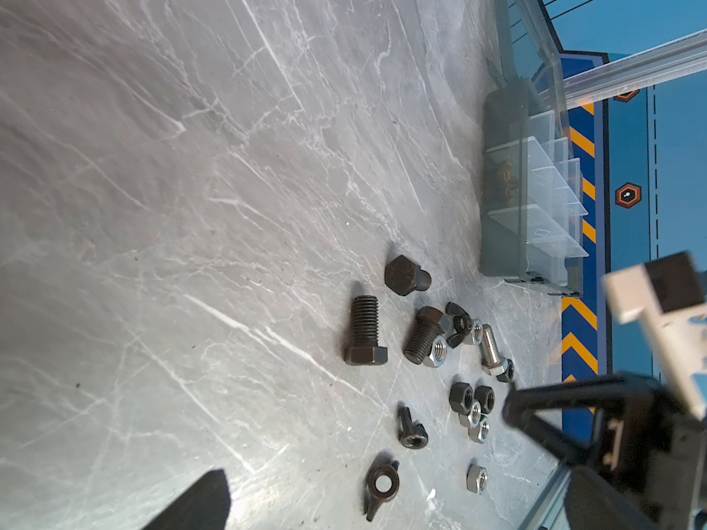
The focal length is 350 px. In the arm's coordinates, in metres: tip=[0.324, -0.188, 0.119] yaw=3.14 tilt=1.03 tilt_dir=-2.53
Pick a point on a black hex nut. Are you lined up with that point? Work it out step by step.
Black hex nut: pixel (406, 278)
Spot straight below the gripper: (213, 418)
Gap right in the picture ≈ 0.121 m
Gap up in the picture ≈ 0.065 m
Picture right, in the arm's axes = (cos(yaw), sin(yaw)) = (cos(3.14), sin(3.14)) = (-1.000, 0.002)
Picture up, in the arm's axes = (-sin(yaw), cos(yaw)) = (-0.002, -1.000)
Move = gap right × picture right + gap up × picture up = 0.121 × (-1.000, 0.002) + 0.065 × (-0.002, -1.000) = (-0.121, -0.065) m
Target = tip + move = (0.324, -0.188) + (-0.121, -0.065) = (0.203, -0.253) m
Length of the move = √((-0.121)² + (-0.065)²) = 0.137 m
Lined up (within 0.02 m)? 0.137 ≥ 0.02, so no
